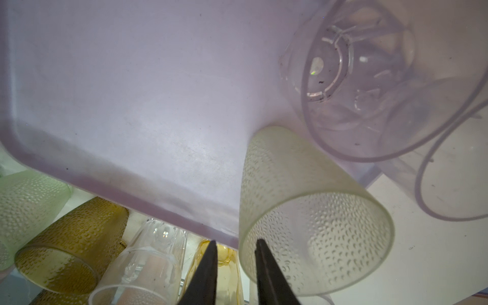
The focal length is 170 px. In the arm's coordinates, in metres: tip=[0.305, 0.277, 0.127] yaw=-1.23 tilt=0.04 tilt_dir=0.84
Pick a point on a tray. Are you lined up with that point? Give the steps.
Tray: pixel (139, 90)
Going straight down, the gripper lands at: (234, 157)
Error right in the picture ≈ -0.089 m
Error up in the picture ≈ 0.068 m
Picture right, in the arm's axes = (cos(yaw), sin(yaw)) = (cos(-1.23), sin(-1.23)) = (0.334, -0.942)
Picture up, in the arm's axes = (-sin(yaw), cos(yaw)) = (0.942, 0.334)
Move = error right * picture right + error up * picture up = -0.089 * (0.334, -0.942) + 0.068 * (0.942, 0.334) = (0.034, 0.107) m
New position = tip + move = (0.305, 0.277) + (0.034, 0.107) = (0.339, 0.384) m
Distance to move = sqrt(0.034^2 + 0.107^2) = 0.112 m
Lined up (within 0.02 m)? 0.112 >= 0.02, so no
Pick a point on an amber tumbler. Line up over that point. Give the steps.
Amber tumbler: pixel (63, 261)
Going straight down, the gripper lands at: (234, 157)
Error right in the picture ≈ -0.193 m
Error up in the picture ≈ -0.101 m
Picture right, in the arm's axes = (cos(yaw), sin(yaw)) = (cos(-1.23), sin(-1.23)) = (0.334, -0.942)
Picture up, in the arm's axes = (-sin(yaw), cos(yaw)) = (0.942, 0.334)
Move = error right * picture right + error up * picture up = -0.193 * (0.334, -0.942) + (-0.101) * (0.942, 0.334) = (-0.160, 0.148) m
New position = tip + move = (0.305, 0.277) + (-0.160, 0.148) = (0.145, 0.425) m
Distance to move = sqrt((-0.160)^2 + 0.148^2) = 0.218 m
Lined up already (within 0.02 m)? 0.218 >= 0.02, so no
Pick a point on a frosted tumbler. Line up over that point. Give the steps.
Frosted tumbler: pixel (34, 196)
Going straight down, the gripper lands at: (234, 157)
Error right in the picture ≈ -0.203 m
Error up in the picture ≈ -0.026 m
Picture right, in the arm's axes = (cos(yaw), sin(yaw)) = (cos(-1.23), sin(-1.23)) = (0.334, -0.942)
Picture up, in the arm's axes = (-sin(yaw), cos(yaw)) = (0.942, 0.334)
Move = error right * picture right + error up * picture up = -0.203 * (0.334, -0.942) + (-0.026) * (0.942, 0.334) = (-0.092, 0.183) m
New position = tip + move = (0.305, 0.277) + (-0.092, 0.183) = (0.213, 0.460) m
Distance to move = sqrt((-0.092)^2 + 0.183^2) = 0.205 m
Lined up already (within 0.02 m)? 0.205 >= 0.02, so no
